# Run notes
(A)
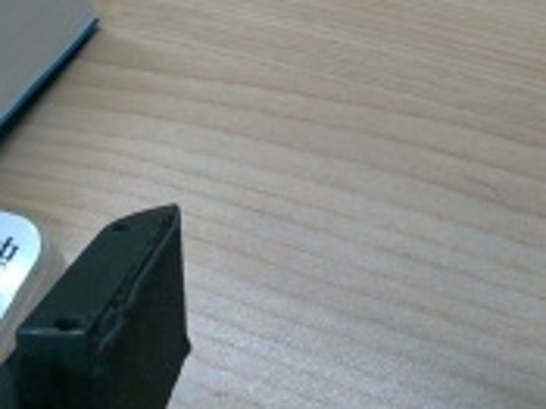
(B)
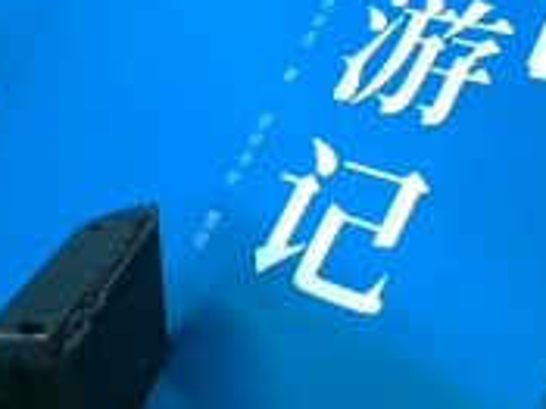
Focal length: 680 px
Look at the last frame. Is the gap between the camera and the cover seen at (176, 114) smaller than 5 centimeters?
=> nope
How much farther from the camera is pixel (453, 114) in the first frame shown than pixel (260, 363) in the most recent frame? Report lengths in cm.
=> 7.7 centimeters
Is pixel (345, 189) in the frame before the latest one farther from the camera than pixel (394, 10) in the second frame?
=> yep
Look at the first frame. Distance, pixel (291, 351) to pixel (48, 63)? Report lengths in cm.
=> ~10.4 centimeters
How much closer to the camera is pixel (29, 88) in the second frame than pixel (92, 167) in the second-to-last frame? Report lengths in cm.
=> 4.2 centimeters
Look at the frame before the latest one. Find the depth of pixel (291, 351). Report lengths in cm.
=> ~14.0 centimeters
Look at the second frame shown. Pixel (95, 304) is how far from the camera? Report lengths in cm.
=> ~7.1 centimeters
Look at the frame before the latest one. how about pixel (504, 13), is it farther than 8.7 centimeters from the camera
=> yep
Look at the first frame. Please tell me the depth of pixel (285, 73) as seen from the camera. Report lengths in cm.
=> ~18.1 centimeters
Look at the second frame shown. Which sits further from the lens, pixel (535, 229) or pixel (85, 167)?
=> pixel (85, 167)
